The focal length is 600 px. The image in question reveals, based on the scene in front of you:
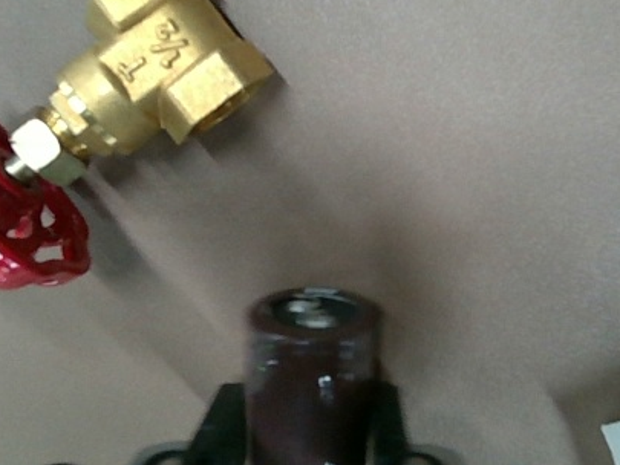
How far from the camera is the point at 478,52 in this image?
0.130 meters

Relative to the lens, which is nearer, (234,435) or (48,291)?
(234,435)

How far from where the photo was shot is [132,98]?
0.403 ft

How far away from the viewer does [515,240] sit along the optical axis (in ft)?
0.462

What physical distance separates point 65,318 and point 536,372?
0.129 metres

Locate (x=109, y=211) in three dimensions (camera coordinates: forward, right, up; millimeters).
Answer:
(159, -53, 6)

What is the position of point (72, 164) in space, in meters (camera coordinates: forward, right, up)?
(0.130, -0.051, 0.015)

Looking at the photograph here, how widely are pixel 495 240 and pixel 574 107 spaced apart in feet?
0.117

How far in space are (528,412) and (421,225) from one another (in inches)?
2.27

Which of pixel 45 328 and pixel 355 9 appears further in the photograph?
pixel 45 328

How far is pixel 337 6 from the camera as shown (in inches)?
5.26

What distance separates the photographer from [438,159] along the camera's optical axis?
139 millimetres

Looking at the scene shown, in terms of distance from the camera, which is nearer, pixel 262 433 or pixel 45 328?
pixel 262 433

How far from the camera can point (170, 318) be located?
0.540ft

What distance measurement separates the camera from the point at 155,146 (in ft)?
0.496

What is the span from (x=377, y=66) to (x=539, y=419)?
3.92 inches

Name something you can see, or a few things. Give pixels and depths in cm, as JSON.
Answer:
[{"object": "electrolytic capacitor", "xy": [310, 421], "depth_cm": 13.5}, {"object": "brass valve", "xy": [163, 52], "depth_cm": 12.1}]

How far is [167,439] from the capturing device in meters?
0.176
